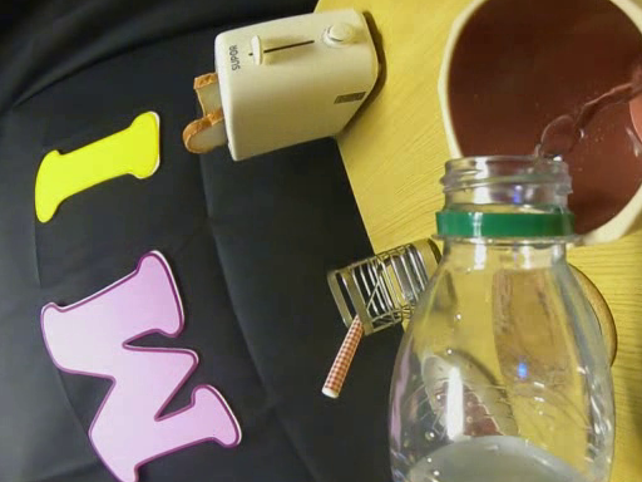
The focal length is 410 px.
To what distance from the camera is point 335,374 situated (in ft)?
1.03

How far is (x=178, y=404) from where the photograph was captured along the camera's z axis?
2.011ft

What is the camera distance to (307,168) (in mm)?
726

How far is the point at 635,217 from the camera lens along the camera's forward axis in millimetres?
78

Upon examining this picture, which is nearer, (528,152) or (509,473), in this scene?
(509,473)

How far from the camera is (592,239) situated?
0.09 m

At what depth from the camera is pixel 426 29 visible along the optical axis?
0.31 metres

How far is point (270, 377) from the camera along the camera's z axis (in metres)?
0.62

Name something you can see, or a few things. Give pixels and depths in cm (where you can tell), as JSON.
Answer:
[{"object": "coaster", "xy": [603, 310]}, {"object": "striped stick", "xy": [344, 358], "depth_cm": 33.2}]

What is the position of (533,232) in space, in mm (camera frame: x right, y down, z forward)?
(44, -3, 78)

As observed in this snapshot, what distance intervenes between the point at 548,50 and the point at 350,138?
0.47 meters

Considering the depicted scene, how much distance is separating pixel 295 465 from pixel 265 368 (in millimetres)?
185

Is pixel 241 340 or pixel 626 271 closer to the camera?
pixel 626 271

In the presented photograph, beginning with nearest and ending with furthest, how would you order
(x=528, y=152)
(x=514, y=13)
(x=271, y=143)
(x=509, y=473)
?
1. (x=509, y=473)
2. (x=514, y=13)
3. (x=528, y=152)
4. (x=271, y=143)

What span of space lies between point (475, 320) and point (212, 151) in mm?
743

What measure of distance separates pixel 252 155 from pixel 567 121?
17.46 inches

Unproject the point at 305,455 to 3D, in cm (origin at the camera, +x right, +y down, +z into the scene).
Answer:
(-5.5, 37.9, 58.8)

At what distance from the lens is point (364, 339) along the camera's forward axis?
639mm
